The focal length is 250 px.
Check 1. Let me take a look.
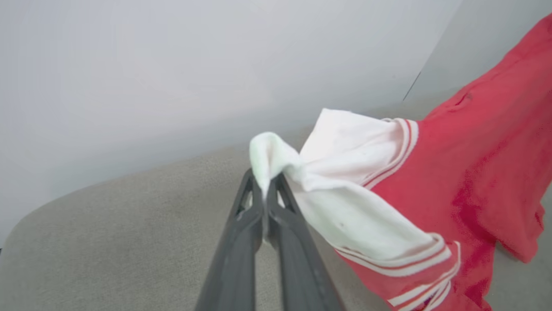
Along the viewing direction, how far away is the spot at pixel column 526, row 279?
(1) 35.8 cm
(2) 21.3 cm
(1)
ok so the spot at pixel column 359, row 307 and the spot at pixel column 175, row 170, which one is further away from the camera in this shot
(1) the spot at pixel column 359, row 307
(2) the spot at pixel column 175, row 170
(2)
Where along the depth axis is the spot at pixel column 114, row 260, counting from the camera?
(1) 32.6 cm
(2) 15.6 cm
(1)
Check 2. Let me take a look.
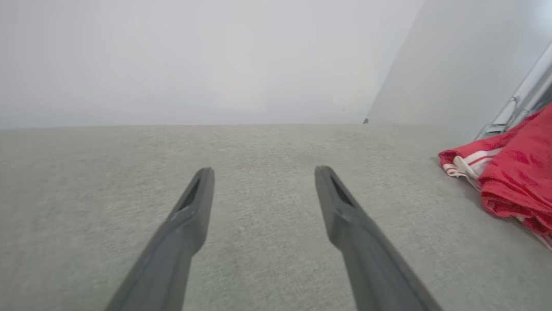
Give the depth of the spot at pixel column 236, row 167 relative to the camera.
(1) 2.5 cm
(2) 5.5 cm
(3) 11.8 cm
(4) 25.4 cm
(4)
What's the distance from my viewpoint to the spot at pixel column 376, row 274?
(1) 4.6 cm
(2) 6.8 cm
(2)
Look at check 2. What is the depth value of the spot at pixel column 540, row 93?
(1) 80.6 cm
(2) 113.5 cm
(2)
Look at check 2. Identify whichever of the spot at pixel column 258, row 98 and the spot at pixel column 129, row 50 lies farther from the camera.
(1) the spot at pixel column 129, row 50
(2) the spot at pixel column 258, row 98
(2)
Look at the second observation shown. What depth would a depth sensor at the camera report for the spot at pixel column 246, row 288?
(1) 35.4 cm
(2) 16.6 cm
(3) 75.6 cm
(2)
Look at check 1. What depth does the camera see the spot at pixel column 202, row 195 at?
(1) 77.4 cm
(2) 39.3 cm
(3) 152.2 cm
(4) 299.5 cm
(2)
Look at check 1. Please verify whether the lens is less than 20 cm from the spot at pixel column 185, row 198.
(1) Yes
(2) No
(2)
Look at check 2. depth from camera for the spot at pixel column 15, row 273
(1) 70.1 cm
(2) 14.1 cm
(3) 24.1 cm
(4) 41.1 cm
(2)
